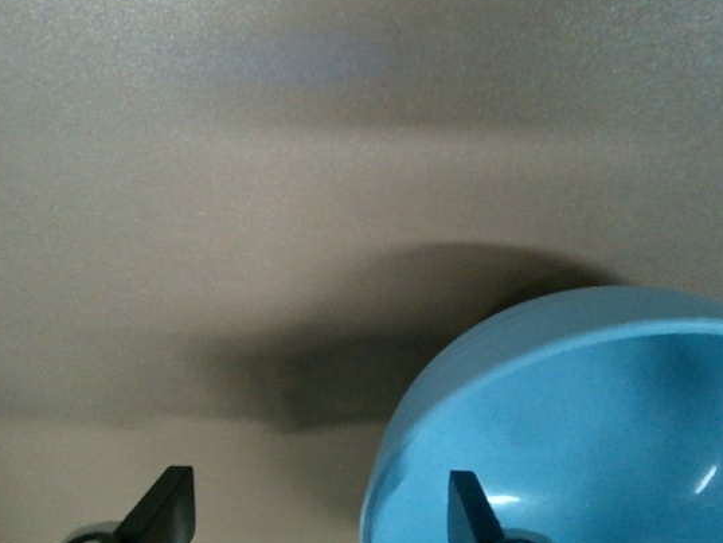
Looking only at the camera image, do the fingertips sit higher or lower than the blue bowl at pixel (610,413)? lower
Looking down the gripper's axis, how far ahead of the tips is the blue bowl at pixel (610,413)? 1.7 cm
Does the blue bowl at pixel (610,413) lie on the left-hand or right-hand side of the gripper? right
